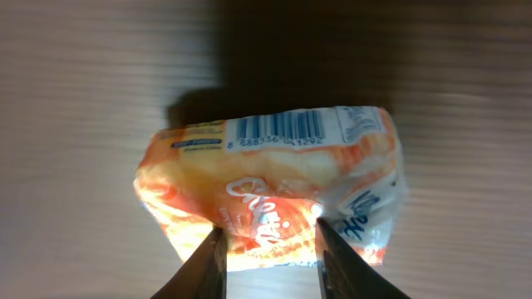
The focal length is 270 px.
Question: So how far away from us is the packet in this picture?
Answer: 7.6cm.

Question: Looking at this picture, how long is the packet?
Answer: 8.1cm.

